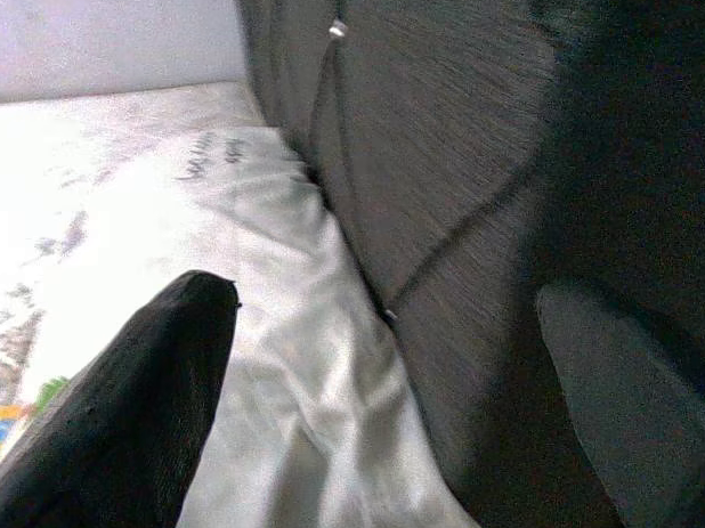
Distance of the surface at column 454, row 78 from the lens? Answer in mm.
~200 millimetres
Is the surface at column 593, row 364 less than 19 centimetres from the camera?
yep
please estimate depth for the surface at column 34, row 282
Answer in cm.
~68.9 centimetres
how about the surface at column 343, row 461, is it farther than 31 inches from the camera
nope
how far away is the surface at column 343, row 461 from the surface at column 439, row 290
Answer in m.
~0.142 metres
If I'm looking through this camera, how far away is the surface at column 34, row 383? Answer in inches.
~15.6 inches
